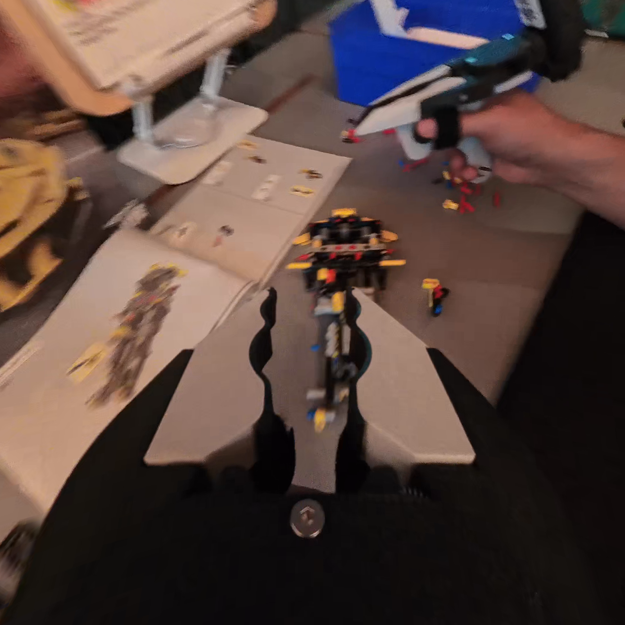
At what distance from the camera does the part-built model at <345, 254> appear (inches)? 12.9 in or so.
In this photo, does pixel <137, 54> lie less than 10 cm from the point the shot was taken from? no
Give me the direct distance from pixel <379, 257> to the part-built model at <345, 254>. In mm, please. It's about 38 mm.
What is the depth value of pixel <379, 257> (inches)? It's 12.5 in away.
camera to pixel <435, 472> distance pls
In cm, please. Roughly 6.0 cm.
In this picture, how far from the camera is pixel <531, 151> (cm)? Roughly 27.1 cm from the viewpoint.
